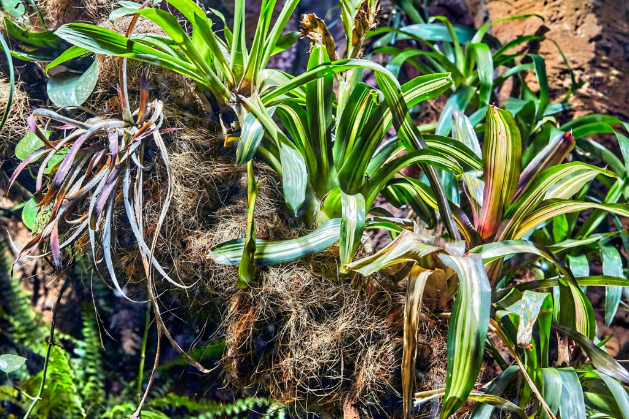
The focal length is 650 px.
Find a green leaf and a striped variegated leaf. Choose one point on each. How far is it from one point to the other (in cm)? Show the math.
Green leaf: pixel (279, 246), depth ~ 106.3 cm
Striped variegated leaf: pixel (320, 122), depth ~ 115.8 cm
Gap in the image plane ~ 22.9 cm
Depth gap = 115.8 - 106.3 = 9.5 cm
Distance = sqrt(gap in the image plane**2 + depth gap**2) = sqrt(22.9**2 + 9.5**2) = 24.8 cm
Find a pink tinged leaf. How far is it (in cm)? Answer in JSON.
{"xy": [499, 168], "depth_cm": 113.0}
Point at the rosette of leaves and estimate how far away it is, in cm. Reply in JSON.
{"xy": [474, 72], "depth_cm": 161.3}
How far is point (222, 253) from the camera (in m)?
1.071
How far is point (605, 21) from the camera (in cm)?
179.4
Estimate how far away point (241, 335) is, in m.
1.112
